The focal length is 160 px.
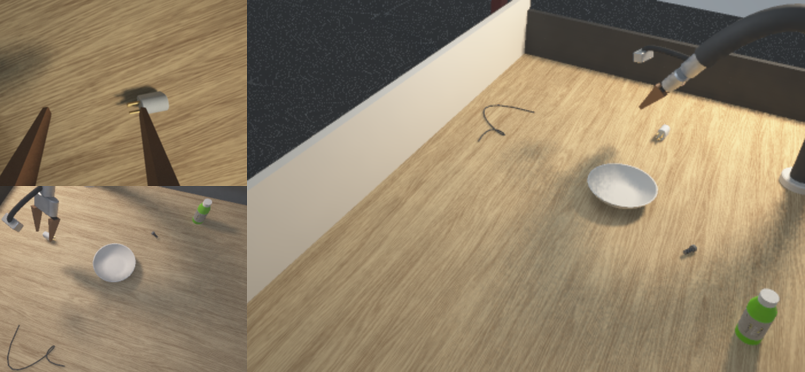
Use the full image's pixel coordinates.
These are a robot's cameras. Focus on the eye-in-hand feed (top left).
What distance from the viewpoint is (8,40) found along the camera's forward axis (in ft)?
0.62

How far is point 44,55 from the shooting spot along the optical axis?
0.20m

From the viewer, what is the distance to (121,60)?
220 mm

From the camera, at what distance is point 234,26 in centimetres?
23.2

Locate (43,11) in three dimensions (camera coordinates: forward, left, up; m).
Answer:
(0.187, 0.105, 0.107)

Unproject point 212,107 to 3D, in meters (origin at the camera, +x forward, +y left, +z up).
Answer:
(0.260, -0.133, -0.021)

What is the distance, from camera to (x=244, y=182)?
0.31 m

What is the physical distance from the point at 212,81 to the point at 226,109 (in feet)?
0.17

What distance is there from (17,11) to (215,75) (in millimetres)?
289

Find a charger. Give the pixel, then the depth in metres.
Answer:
(151, 102), 0.208 metres

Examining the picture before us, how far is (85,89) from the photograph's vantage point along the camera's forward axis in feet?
0.73

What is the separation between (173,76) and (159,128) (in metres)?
0.08

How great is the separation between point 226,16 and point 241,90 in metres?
0.11

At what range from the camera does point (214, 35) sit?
0.757 ft

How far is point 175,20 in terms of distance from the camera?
217 millimetres
